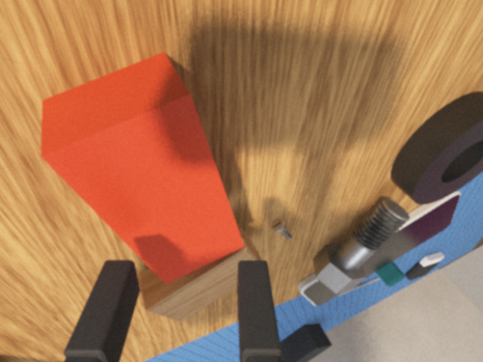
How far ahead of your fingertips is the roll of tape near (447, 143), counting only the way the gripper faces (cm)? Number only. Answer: 8
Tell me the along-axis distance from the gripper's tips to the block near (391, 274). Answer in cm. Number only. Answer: 16
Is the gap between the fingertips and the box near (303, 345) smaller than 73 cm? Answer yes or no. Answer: yes
